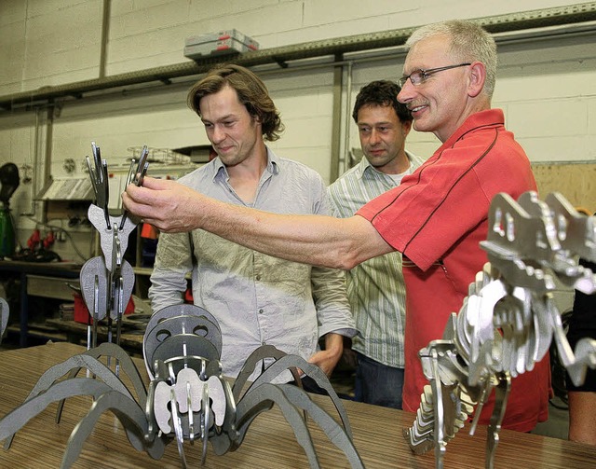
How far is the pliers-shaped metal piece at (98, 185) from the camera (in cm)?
96.0
